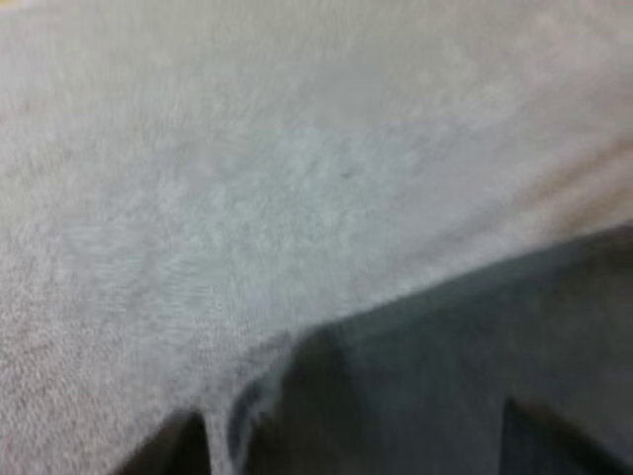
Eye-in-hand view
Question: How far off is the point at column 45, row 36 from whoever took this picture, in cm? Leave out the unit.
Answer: 32.9

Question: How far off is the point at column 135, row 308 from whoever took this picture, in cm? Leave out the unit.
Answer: 26.9

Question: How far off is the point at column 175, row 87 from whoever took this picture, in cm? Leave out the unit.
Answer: 33.8

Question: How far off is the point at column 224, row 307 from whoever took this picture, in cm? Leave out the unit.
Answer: 28.1

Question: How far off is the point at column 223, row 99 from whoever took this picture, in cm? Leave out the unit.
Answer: 34.3

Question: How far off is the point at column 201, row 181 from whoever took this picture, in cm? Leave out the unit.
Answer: 31.2

